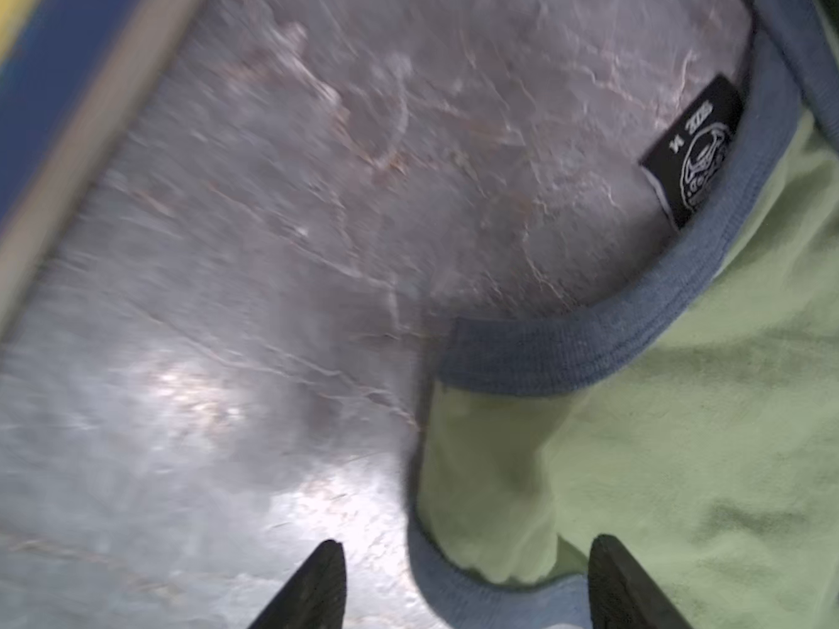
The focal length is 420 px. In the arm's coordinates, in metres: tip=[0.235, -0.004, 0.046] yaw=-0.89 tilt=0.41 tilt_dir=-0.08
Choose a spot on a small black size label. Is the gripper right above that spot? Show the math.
Small black size label: pixel (681, 164)
Where the gripper would land: (432, 497)
Error right in the picture ≈ 0.082 m
Error up in the picture ≈ 0.093 m
Picture right, in the arm's axes = (cos(yaw), sin(yaw)) = (cos(-0.89), sin(-0.89)) = (0.629, -0.777)
Picture up, in the arm's axes = (-sin(yaw), cos(yaw)) = (0.777, 0.629)
Move = error right × picture right + error up × picture up = 0.082 × (0.629, -0.777) + 0.093 × (0.777, 0.629) = (0.124, -0.005) m
Goal = tip + move = (0.235, -0.004) + (0.124, -0.005) = (0.359, -0.009) m
Length of the move = √(0.124² + (-0.005)²) = 0.124 m
Lined up (within 0.02 m)? 0.124 ≥ 0.02, so no
